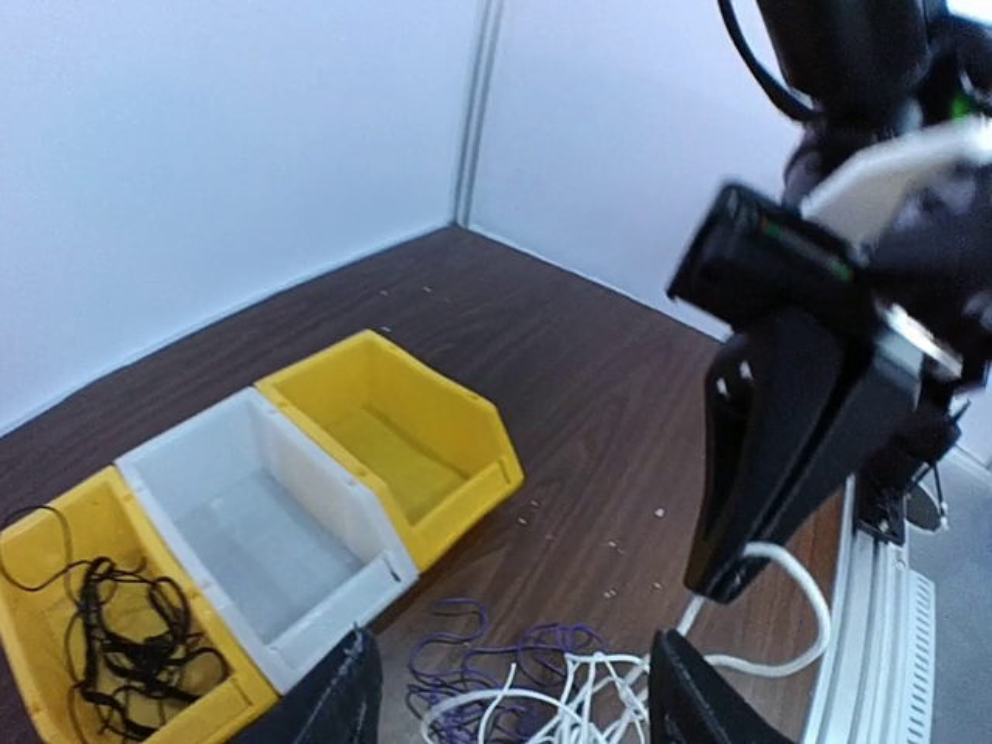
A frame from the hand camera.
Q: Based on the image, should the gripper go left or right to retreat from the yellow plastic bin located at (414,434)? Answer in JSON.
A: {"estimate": "right"}
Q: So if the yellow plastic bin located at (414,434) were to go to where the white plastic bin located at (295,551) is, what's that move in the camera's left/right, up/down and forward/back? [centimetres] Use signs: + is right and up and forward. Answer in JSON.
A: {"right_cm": -7.2, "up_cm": -7.7, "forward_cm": -10.6}
